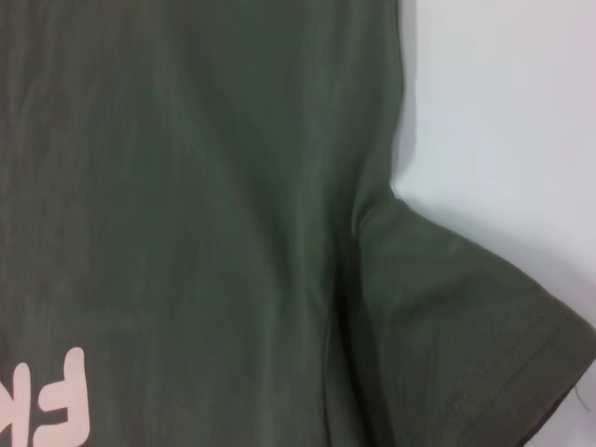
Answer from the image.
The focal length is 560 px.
(1) distance from camera to point <331, 20>? Reply in plain English.
Solution: 27.0cm or so.
(2) Which is farther away in this picture, the sleeve at <457, 325> or point <32, 24>? Reply in plain English.
Solution: Point <32, 24> is further away.
(3) Quick one: depth of point <504, 298>? Reply in plain English.
Solution: 19.6cm from the camera.
(4) What's the distance to point <52, 237> from the camera position? Reply in plain English.
Solution: Maybe 30.5cm.
(5) For this photo, is point <95, 282> or point <434, 190> closer to the camera? Reply in plain English.
Solution: I'd say point <434, 190>.
(6) Need depth of point <246, 426> from the camera. Reply in plain English.
Solution: 23.3cm.
(7) Please determine how far apart the sleeve at <457, 325> and point <246, 426> are. Reply in plain English.
Solution: They're about 9.6cm apart.
(8) How far is point <32, 24> from point <52, 237>? Reply in plain English.
Solution: Around 15.3cm.
